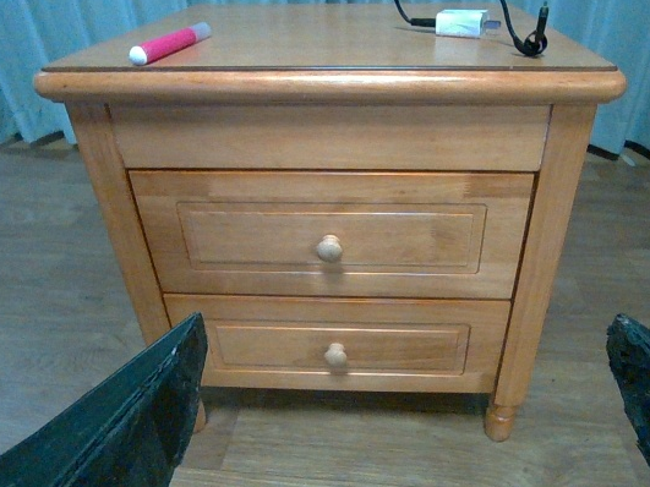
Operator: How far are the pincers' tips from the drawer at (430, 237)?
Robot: 37.3 centimeters away.
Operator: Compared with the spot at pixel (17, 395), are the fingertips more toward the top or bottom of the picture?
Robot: The fingertips are closer to the top edge than the spot at pixel (17, 395).
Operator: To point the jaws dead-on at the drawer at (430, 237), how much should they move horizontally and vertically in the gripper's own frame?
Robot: Go 6.0 centimeters right and 18.3 centimeters down.
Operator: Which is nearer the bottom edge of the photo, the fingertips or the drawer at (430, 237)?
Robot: The fingertips are closer to the bottom edge than the drawer at (430, 237).
